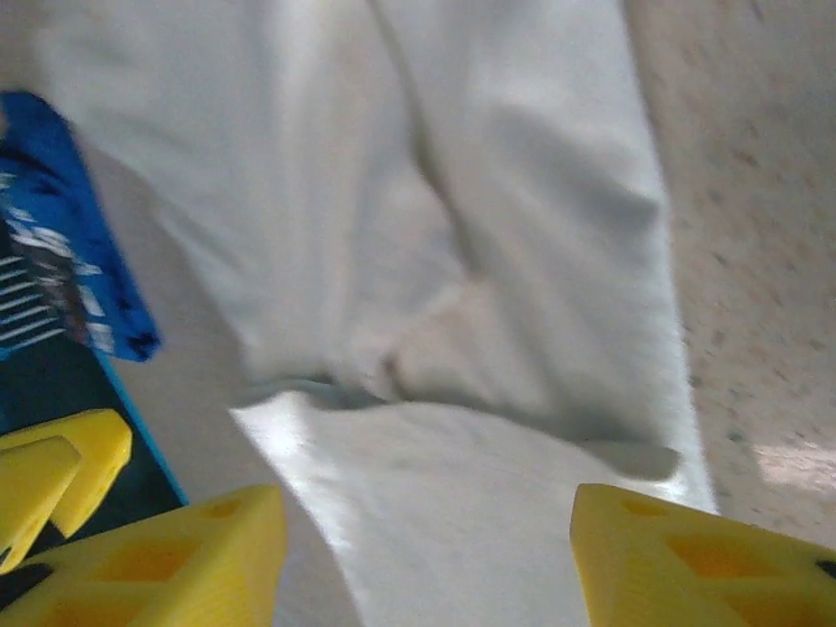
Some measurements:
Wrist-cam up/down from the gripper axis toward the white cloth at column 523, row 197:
up
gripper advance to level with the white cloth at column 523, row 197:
2.9 inches
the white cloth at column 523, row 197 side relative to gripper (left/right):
right
